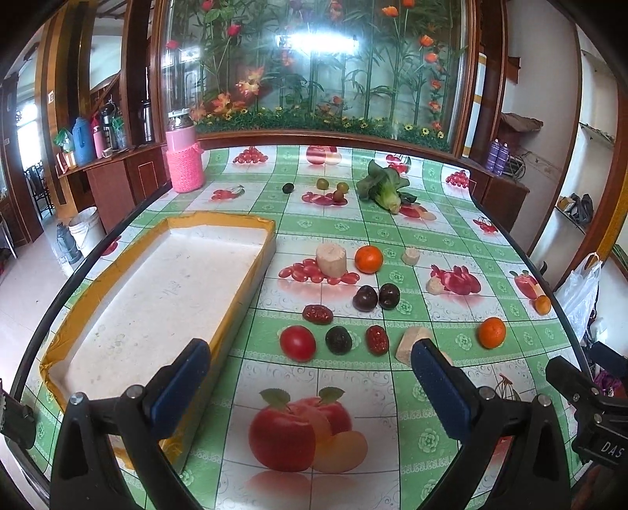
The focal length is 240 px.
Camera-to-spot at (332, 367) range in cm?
20.1 centimetres
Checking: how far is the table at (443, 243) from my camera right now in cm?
36.7 centimetres
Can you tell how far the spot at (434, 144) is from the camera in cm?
115.4 centimetres
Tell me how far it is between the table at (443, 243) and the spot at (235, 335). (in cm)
35.2 centimetres
